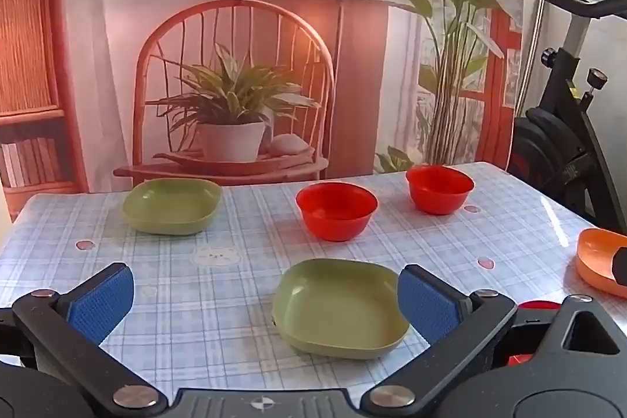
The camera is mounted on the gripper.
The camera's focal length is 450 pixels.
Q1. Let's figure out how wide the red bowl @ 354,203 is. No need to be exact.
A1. ~10cm.

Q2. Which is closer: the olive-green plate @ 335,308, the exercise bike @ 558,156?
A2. The olive-green plate.

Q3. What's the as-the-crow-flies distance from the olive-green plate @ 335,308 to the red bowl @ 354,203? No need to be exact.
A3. ~20cm.

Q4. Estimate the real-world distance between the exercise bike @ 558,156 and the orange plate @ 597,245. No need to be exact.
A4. ~48cm.

